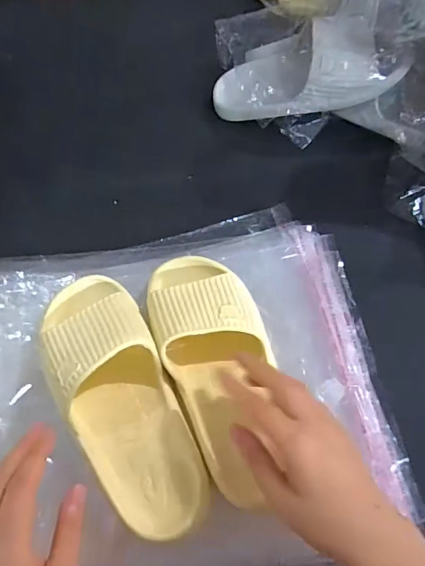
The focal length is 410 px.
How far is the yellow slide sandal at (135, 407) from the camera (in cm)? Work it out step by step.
Opposite edges: (69, 285), (175, 539)
Physical size ≈ 24.4 cm
Apparent size = √((175 - 69)² + (539 - 285)²) = 275 px
Depth = focal length · physical size / apparent size = 410 · 24.4 / 275 = 36.4 cm
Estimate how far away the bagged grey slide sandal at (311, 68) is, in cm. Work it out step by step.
Opposite edges: (215, 82), (411, 58)
Physical size ≈ 26.8 cm
Apparent size = √((411 - 215)² + (82 - 58)²) = 197 px
Depth = focal length · physical size / apparent size = 410 · 26.8 / 197 = 55.8 cm
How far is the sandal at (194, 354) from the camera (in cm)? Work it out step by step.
Opposite edges: (180, 257), (264, 506)
Physical size ≈ 24.3 cm
Apparent size = √((264 - 180)² + (506 - 257)²) = 263 px
Depth = focal length · physical size / apparent size = 410 · 24.3 / 263 = 37.9 cm
